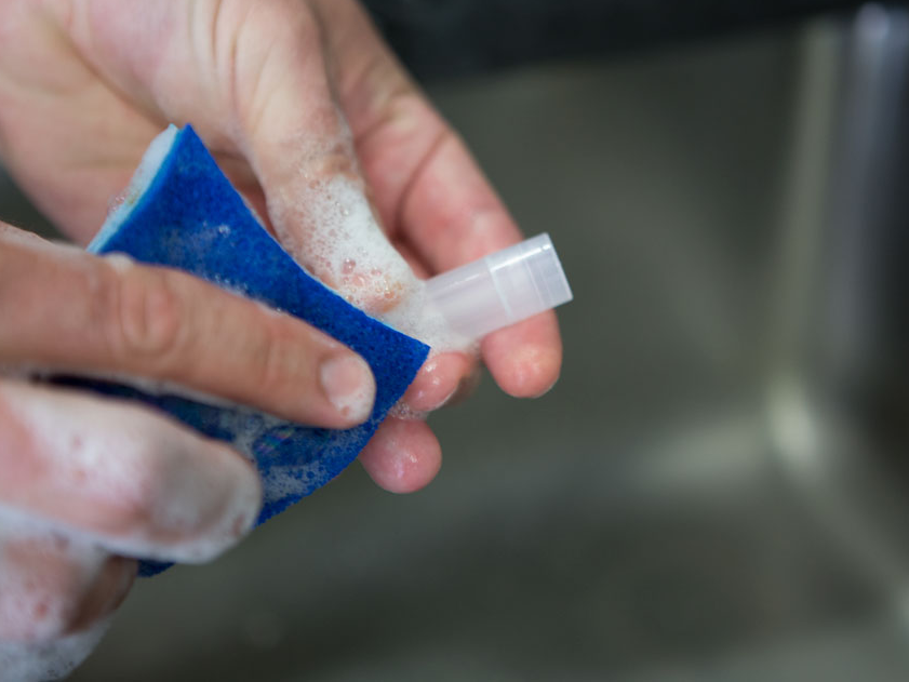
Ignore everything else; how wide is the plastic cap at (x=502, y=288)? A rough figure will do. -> 16mm
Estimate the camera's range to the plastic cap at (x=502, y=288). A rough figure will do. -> 251mm
